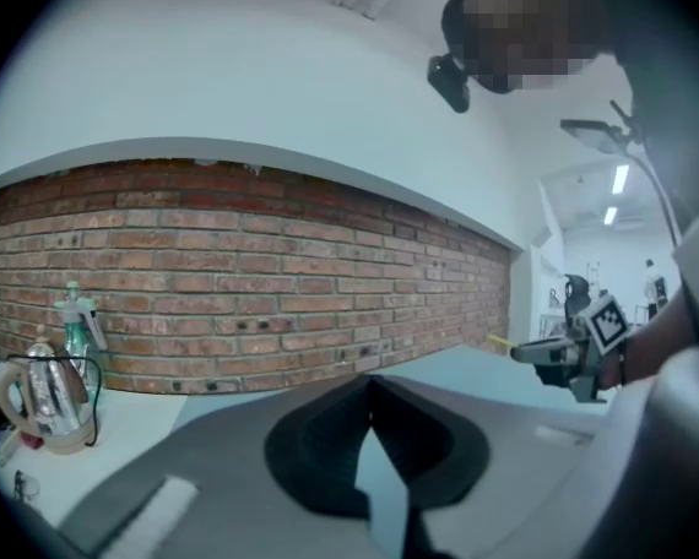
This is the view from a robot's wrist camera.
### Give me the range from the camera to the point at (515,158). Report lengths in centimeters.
126.8 cm.

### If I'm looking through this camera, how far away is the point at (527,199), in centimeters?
113.4 cm.

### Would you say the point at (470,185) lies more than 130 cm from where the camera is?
No.

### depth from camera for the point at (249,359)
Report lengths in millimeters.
473 mm.

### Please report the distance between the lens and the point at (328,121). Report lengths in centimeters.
44.6 cm.

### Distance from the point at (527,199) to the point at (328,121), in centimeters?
174.0 cm.

